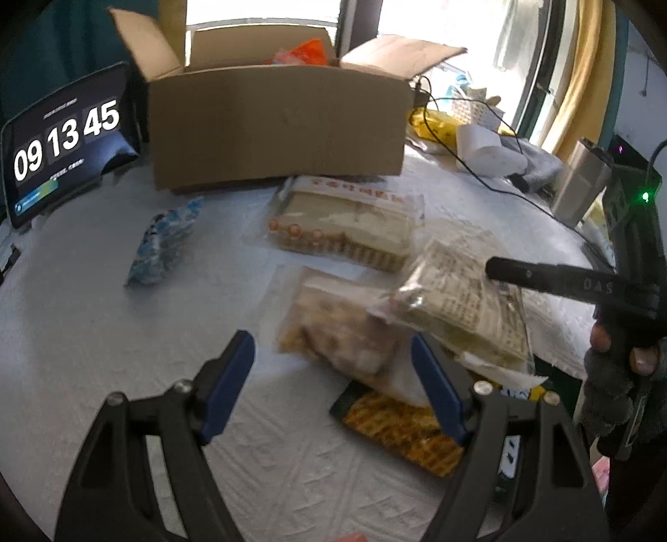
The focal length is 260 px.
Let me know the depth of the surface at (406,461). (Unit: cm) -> 11.2 centimetres.
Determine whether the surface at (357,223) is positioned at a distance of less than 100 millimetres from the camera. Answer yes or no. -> no
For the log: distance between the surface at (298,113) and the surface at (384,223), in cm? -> Around 12.8 centimetres, point to point.
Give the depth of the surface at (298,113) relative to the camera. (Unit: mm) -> Around 205 millimetres.
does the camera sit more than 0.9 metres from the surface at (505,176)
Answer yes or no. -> no
